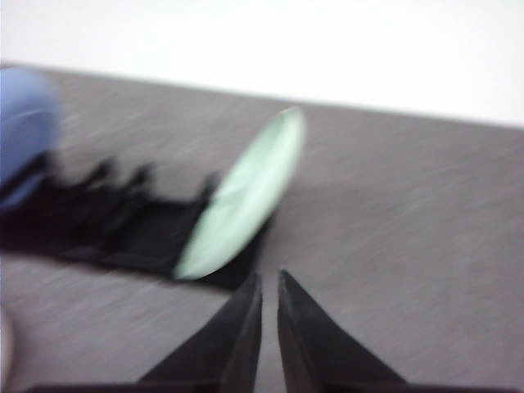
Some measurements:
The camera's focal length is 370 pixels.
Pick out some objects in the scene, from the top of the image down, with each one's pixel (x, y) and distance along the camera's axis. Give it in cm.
- blue cup: [29, 109], 41.0 cm
- light green plate: [254, 187], 30.0 cm

